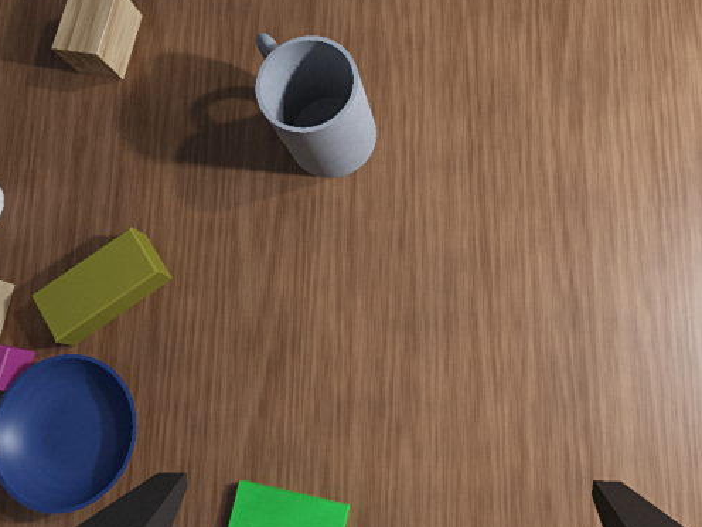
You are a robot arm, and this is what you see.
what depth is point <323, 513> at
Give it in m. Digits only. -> 0.437
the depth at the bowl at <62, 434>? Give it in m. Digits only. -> 0.490
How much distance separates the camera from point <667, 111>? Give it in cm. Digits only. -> 46.7
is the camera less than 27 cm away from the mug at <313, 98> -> no
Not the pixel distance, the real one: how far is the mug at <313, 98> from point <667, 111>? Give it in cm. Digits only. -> 26.8
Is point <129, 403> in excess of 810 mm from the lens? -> no
